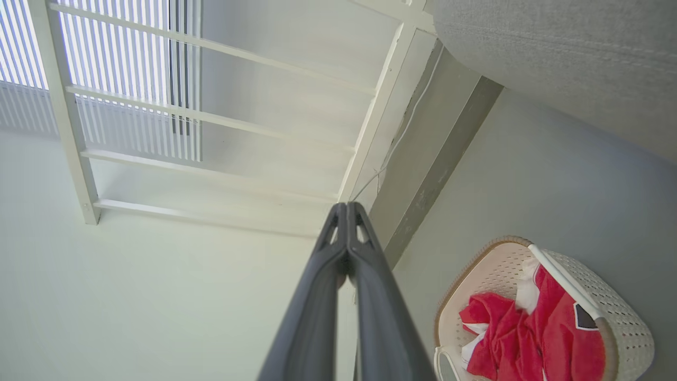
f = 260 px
I'm trying to figure out if the surface at (555, 45) or the surface at (252, 257) is closer to the camera. Which? -> the surface at (555, 45)
Judge whether the surface at (381, 153) lies more than 55 cm away from the camera. -> yes
The surface at (383, 163) is how far from the camera? -> about 109.3 cm
Figure out whether the surface at (245, 266) or the surface at (560, 160) is nearer the camera. -> the surface at (560, 160)
Compute the depth of the surface at (193, 228) in camera coordinates. -> about 95.8 cm
